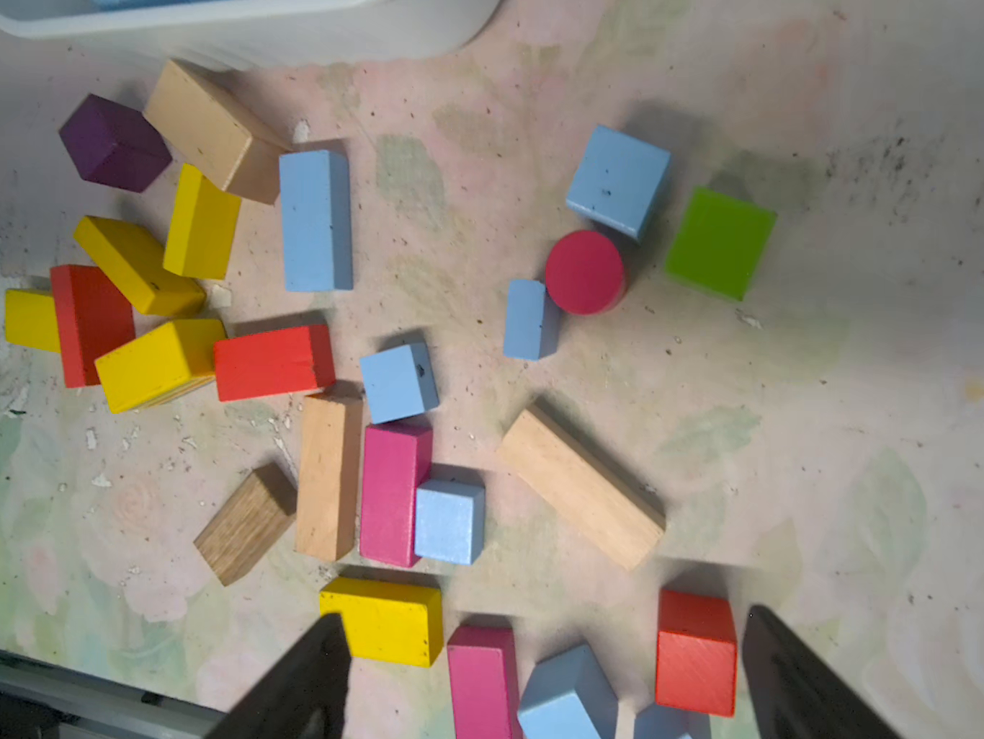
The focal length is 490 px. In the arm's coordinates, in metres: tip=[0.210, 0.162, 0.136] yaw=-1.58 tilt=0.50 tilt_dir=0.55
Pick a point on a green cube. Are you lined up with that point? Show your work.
Green cube: at (726, 229)
Spot straight below the gripper: (613, 466)
Offset right in the image ~ 0.041 m
Offset up in the image ~ 0.087 m
Image right, in the arm's axes = (cos(yaw), sin(yaw)) = (cos(-1.58), sin(-1.58)) = (-0.009, -1.000)
Image up, in the arm's axes = (-sin(yaw), cos(yaw)) = (1.000, -0.009)
Move = offset right * image right + offset up * image up = 0.041 * (-0.009, -1.000) + 0.087 * (1.000, -0.009) = (0.087, -0.042) m
Target = tip + move = (0.210, 0.162) + (0.087, -0.042) = (0.297, 0.120) m
Distance to move = sqrt(0.087**2 + (-0.042)**2) = 0.097 m
Lined up (within 0.02 m)? 0.097 >= 0.02, so no
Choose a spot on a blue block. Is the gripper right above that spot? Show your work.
Blue block: at (621, 171)
Spot straight below the gripper: (613, 466)
Offset right in the image ~ 0.005 m
Offset up in the image ~ 0.109 m
Image right, in the arm's axes = (cos(yaw), sin(yaw)) = (cos(-1.58), sin(-1.58)) = (-0.009, -1.000)
Image up, in the arm's axes = (-sin(yaw), cos(yaw)) = (1.000, -0.009)
Move = offset right * image right + offset up * image up = 0.005 * (-0.009, -1.000) + 0.109 * (1.000, -0.009) = (0.109, -0.006) m
Target = tip + move = (0.210, 0.162) + (0.109, -0.006) = (0.319, 0.156) m
Distance to move = sqrt(0.109**2 + (-0.006)**2) = 0.109 m
Lined up (within 0.02 m)? 0.109 >= 0.02, so no
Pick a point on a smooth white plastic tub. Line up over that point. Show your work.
Smooth white plastic tub: at (423, 3)
Spot straight below the gripper: (613, 466)
Offset right in the image ~ -0.063 m
Offset up in the image ~ 0.162 m
Image right, in the arm's axes = (cos(yaw), sin(yaw)) = (cos(-1.58), sin(-1.58)) = (-0.009, -1.000)
Image up, in the arm's axes = (-sin(yaw), cos(yaw)) = (1.000, -0.009)
Move = offset right * image right + offset up * image up = -0.063 * (-0.009, -1.000) + 0.162 * (1.000, -0.009) = (0.163, 0.062) m
Target = tip + move = (0.210, 0.162) + (0.163, 0.062) = (0.373, 0.224) m
Distance to move = sqrt(0.163**2 + 0.062**2) = 0.174 m
Lined up before the move (within 0.02 m)? 0.174 >= 0.02, so no
